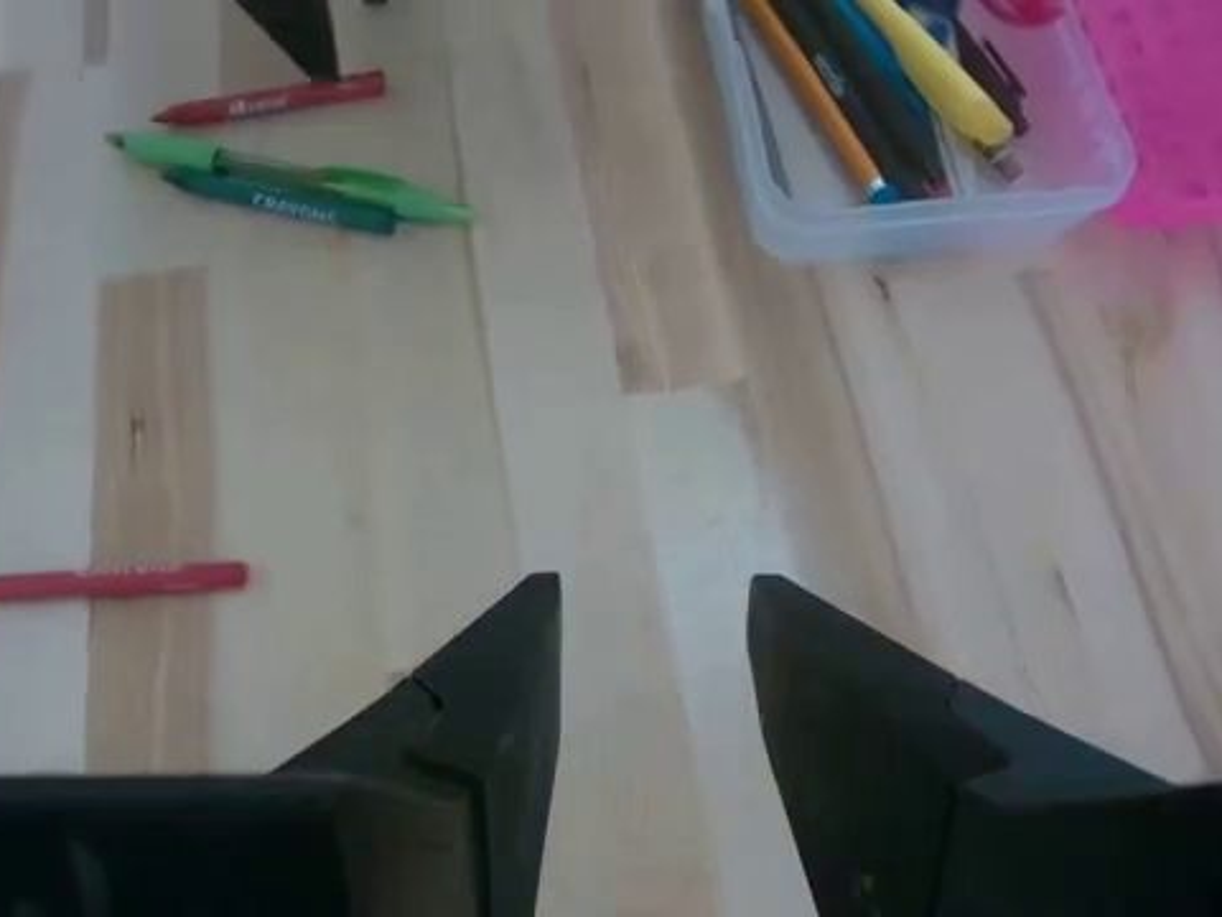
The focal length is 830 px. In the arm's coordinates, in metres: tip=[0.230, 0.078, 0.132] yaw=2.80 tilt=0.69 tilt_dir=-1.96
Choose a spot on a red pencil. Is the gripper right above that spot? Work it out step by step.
Red pencil: pixel (278, 100)
Going straight down, the gripper lands at: (594, 686)
Gap right in the picture ≈ -0.121 m
Gap up in the picture ≈ 0.217 m
Picture right, in the arm's axes = (cos(yaw), sin(yaw)) = (cos(2.80), sin(2.80)) = (-0.942, 0.335)
Picture up, in the arm's axes = (-sin(yaw), cos(yaw)) = (-0.335, -0.942)
Move = gap right * picture right + gap up * picture up = -0.121 * (-0.942, 0.335) + 0.217 * (-0.335, -0.942) = (0.041, -0.245) m
New position = tip + move = (0.230, 0.078) + (0.041, -0.245) = (0.271, -0.167) m
Distance to move = sqrt(0.041^2 + (-0.245)^2) = 0.248 m
Lined up (within 0.02 m)? 0.248 >= 0.02, so no
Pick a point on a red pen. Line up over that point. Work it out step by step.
Red pen: pixel (143, 582)
Going straight down, the gripper lands at: (594, 686)
Gap right in the picture ≈ -0.140 m
Gap up in the picture ≈ 0.031 m
Picture right, in the arm's axes = (cos(yaw), sin(yaw)) = (cos(2.80), sin(2.80)) = (-0.942, 0.335)
Picture up, in the arm's axes = (-sin(yaw), cos(yaw)) = (-0.335, -0.942)
Move = gap right * picture right + gap up * picture up = -0.140 * (-0.942, 0.335) + 0.031 * (-0.335, -0.942) = (0.121, -0.076) m
New position = tip + move = (0.230, 0.078) + (0.121, -0.076) = (0.351, 0.002) m
Distance to move = sqrt(0.121^2 + (-0.076)^2) = 0.143 m
Already lined up (within 0.02 m)? 0.143 >= 0.02, so no
